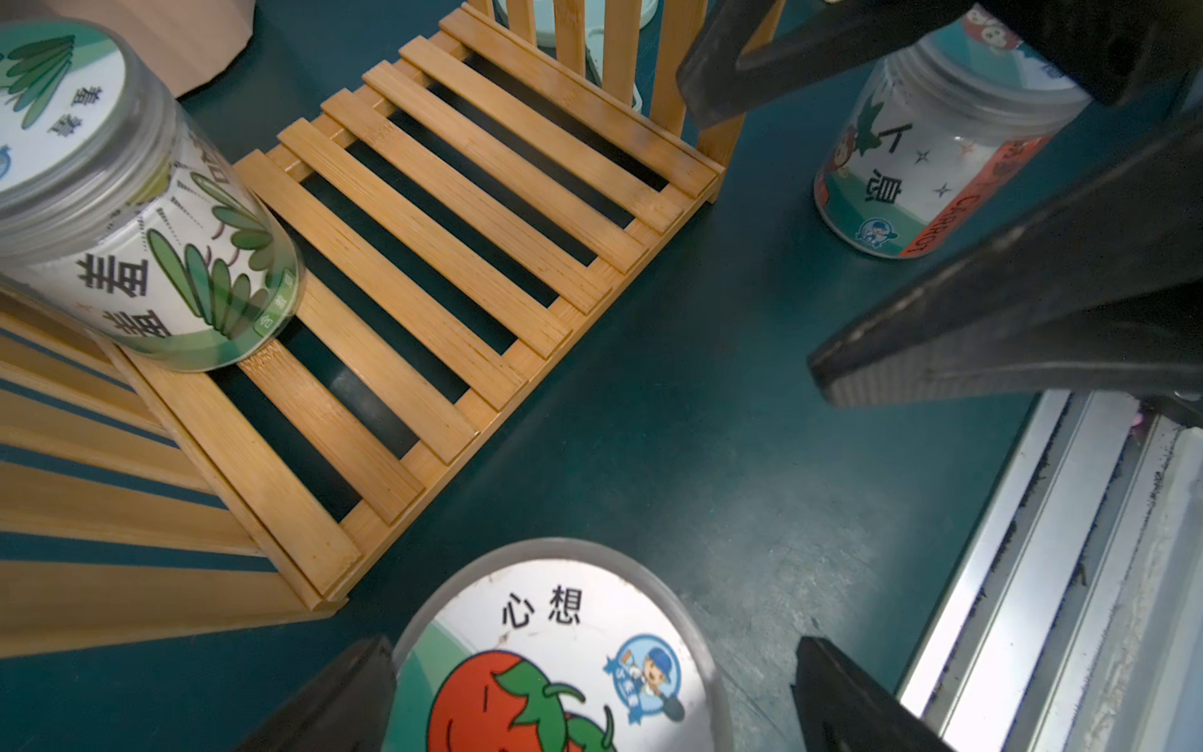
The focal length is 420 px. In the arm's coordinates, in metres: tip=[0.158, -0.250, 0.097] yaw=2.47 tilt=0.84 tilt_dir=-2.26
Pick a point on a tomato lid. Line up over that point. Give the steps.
Tomato lid: pixel (554, 657)
Spot straight below the gripper: (593, 648)
Error right in the picture ~ -0.009 m
Error up in the picture ~ -0.002 m
Picture right, in the arm's axes = (cos(yaw), sin(yaw)) = (cos(2.47), sin(2.47)) = (-0.783, 0.622)
Picture up, in the arm's axes = (-sin(yaw), cos(yaw)) = (-0.622, -0.783)
Move = error right * picture right + error up * picture up = -0.009 * (-0.783, 0.622) + (-0.002) * (-0.622, -0.783) = (0.008, -0.004) m
Goal = tip + move = (0.158, -0.250) + (0.008, -0.004) = (0.166, -0.254) m
Distance to move = sqrt(0.008**2 + (-0.004)**2) = 0.009 m
Lined up before moving (within 0.02 m)? 0.009 < 0.02, so yes
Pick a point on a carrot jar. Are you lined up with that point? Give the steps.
Carrot jar: pixel (925, 155)
Spot straight below the gripper: (593, 648)
Error right in the picture ~ 0.145 m
Error up in the picture ~ 0.173 m
Picture right, in the arm's axes = (cos(yaw), sin(yaw)) = (cos(2.47), sin(2.47)) = (-0.783, 0.622)
Picture up, in the arm's axes = (-sin(yaw), cos(yaw)) = (-0.622, -0.783)
Move = error right * picture right + error up * picture up = 0.145 * (-0.783, 0.622) + 0.173 * (-0.622, -0.783) = (-0.221, -0.045) m
Goal = tip + move = (0.158, -0.250) + (-0.221, -0.045) = (-0.063, -0.295) m
Distance to move = sqrt((-0.221)**2 + (-0.045)**2) = 0.226 m
Lined up (within 0.02 m)? 0.226 >= 0.02, so no
